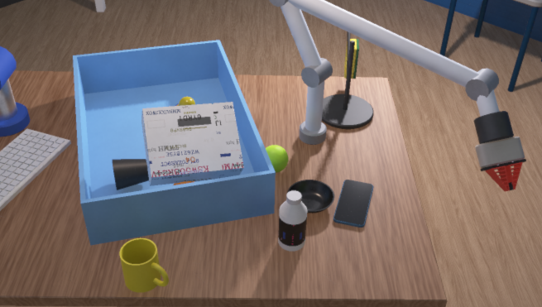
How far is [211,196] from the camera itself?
1339 millimetres

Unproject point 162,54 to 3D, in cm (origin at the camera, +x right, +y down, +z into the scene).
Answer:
(-30.1, -27.5, 176.8)

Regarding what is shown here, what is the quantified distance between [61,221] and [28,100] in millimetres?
513

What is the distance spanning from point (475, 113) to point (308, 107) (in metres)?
1.513

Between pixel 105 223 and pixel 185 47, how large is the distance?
649 millimetres

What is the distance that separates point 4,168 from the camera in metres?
1.500

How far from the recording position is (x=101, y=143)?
160.5cm

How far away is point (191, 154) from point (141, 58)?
51.9 centimetres

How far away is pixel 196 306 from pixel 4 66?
777mm

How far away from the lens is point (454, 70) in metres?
1.373

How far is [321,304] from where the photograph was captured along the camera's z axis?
4.074 feet

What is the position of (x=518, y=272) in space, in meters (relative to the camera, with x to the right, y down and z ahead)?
(0.831, 0.400, 2.102)

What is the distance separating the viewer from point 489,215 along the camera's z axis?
7.604 feet

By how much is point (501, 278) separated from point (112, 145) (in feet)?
4.373

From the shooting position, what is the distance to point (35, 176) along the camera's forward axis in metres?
1.498

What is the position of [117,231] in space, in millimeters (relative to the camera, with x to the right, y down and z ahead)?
(-322, 163, 1330)

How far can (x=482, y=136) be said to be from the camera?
53.18 inches

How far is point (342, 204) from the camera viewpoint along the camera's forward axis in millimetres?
1433
